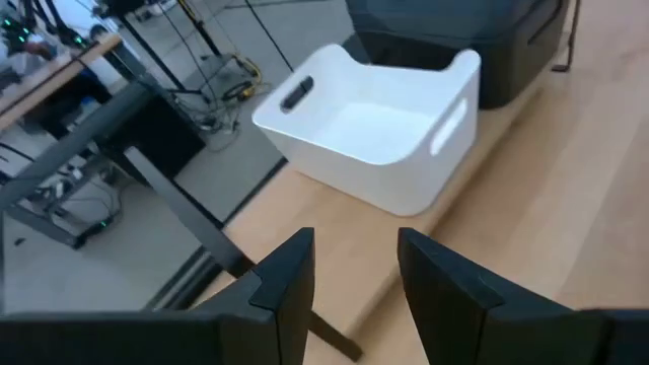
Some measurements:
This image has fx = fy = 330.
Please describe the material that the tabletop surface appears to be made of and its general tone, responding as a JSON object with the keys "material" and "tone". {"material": "wood", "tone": "light"}
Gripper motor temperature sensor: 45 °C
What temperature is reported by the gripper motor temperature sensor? 45 °C
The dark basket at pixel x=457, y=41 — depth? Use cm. 30 cm
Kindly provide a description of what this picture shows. The picture shows a view past two black gripper fingers toward an empty white container with handle openings and a dark container on a light wooden surface, with cables and equipment on a grey floor in the background.
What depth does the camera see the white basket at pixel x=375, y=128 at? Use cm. 38 cm
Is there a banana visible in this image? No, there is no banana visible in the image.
